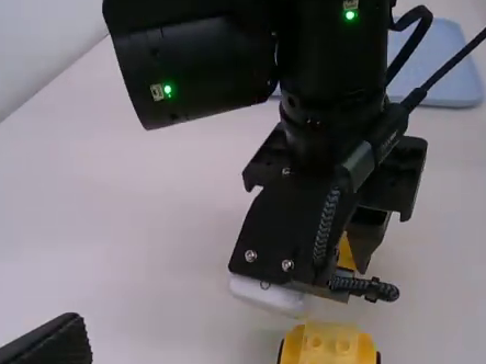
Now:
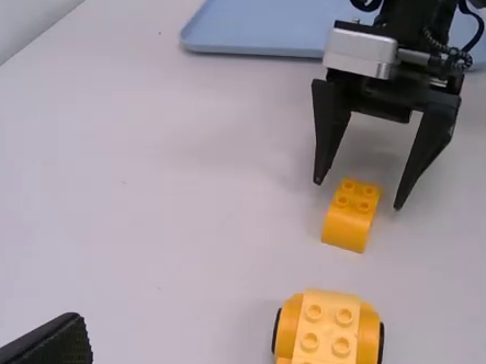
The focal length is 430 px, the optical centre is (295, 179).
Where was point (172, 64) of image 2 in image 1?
hidden
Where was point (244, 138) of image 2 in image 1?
hidden
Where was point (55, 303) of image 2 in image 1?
hidden
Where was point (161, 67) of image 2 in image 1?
hidden
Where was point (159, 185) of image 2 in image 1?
[168, 223]
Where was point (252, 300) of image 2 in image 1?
[257, 332]
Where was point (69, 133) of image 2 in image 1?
[83, 173]
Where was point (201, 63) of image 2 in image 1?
hidden
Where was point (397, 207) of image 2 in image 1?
moved
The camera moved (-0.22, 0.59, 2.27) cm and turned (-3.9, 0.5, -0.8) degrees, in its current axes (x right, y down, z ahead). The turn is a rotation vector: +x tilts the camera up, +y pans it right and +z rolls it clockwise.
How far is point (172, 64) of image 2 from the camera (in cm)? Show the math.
Match in image 1: hidden, so can't triangulate
Depth ~ 50.7 cm
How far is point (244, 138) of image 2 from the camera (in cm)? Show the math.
Match in image 1: hidden, so can't triangulate
Depth ~ 40.1 cm
